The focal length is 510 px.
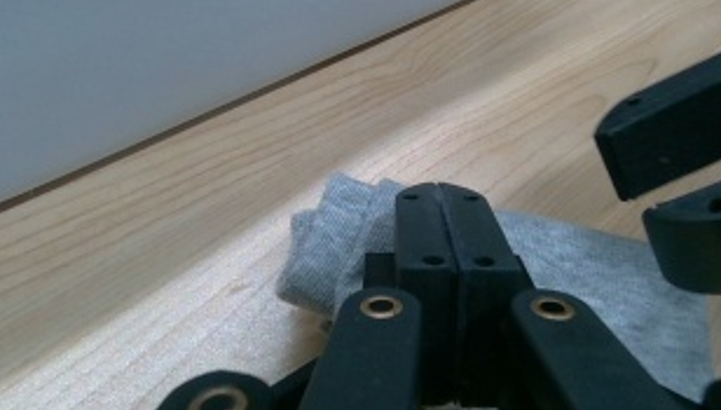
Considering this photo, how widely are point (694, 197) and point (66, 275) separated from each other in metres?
0.138

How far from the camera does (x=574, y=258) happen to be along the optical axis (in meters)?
0.102

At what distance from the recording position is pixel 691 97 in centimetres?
10.1

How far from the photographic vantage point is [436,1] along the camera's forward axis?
8.31 inches

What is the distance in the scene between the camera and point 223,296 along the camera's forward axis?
0.128 metres

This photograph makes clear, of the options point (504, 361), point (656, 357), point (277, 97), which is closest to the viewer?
point (504, 361)

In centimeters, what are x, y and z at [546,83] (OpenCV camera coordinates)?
(7.6, -5.0, 20.3)

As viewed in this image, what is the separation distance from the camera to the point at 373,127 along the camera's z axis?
0.174 metres

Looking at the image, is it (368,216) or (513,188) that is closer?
(368,216)

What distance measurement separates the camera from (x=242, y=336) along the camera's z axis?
12.2 cm

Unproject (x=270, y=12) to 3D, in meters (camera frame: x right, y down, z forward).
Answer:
(-0.027, -0.057, 0.152)

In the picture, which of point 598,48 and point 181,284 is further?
point 598,48

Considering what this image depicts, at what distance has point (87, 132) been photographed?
5.39 inches

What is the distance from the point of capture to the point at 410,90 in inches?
7.44

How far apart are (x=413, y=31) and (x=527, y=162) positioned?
80 mm

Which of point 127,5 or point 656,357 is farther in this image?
point 127,5

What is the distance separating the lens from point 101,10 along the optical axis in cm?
11.7

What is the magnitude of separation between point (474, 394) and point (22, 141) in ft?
0.390

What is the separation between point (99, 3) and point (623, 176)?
4.90 inches

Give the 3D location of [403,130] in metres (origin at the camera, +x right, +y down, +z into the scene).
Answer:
(0.015, -0.026, 0.175)

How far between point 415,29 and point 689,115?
0.134 m

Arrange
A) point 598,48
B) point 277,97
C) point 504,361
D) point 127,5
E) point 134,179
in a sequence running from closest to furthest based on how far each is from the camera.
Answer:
point 504,361 → point 127,5 → point 134,179 → point 277,97 → point 598,48

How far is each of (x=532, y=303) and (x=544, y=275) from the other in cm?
3.5
